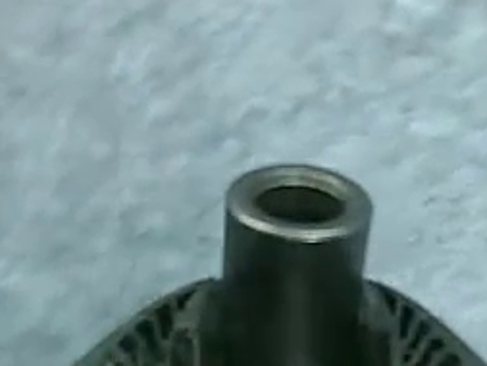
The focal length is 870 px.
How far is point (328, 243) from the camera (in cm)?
10.6
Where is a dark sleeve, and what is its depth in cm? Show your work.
Pixel: (293, 301)
Edges: (207, 305), (363, 313)
Size in the image = √((363 - 207)² + (313 - 305)²) = 156 px
True size ≈ 2.1 cm
Distance = focal length · true size / size in the image = 870 · 2.1 / 156 = 11.7 cm
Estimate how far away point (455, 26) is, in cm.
18.7
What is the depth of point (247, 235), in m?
0.107
